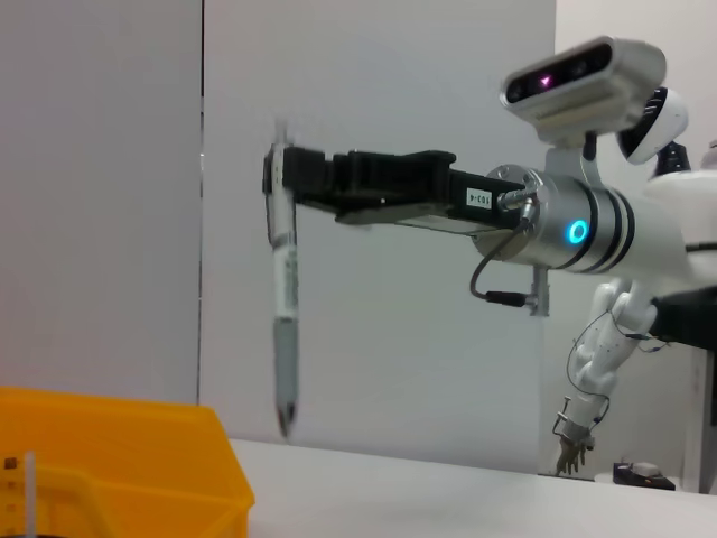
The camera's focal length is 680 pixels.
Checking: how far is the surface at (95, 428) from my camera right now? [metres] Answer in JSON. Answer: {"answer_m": 0.500}
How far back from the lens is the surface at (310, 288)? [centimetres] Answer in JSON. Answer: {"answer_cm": 80.2}
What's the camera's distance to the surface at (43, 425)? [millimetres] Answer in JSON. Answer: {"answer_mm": 510}
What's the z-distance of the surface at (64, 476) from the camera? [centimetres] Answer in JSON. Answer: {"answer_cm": 35.9}
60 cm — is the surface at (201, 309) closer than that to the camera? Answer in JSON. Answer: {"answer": false}
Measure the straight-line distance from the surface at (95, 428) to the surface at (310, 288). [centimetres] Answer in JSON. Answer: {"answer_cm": 34.5}
